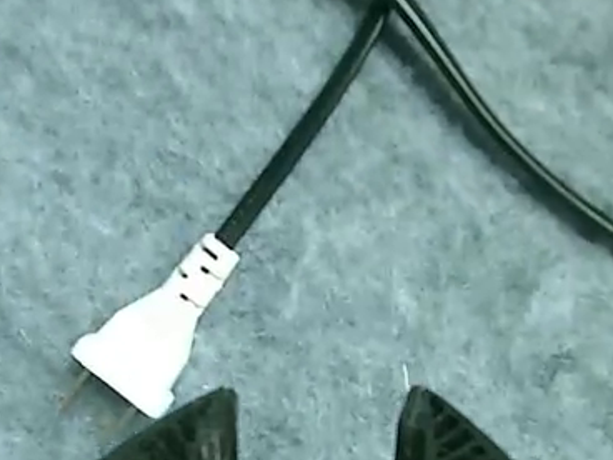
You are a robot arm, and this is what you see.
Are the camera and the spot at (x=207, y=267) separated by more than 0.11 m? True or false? True
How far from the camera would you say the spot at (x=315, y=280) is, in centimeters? About 16.7 cm.
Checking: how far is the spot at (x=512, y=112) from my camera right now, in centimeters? Around 16.5 cm.
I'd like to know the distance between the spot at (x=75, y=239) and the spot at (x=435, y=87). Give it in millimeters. Around 86 mm, point to point.
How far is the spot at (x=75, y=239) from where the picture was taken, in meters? Its depth is about 0.168 m.
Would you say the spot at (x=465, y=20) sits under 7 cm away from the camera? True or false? False
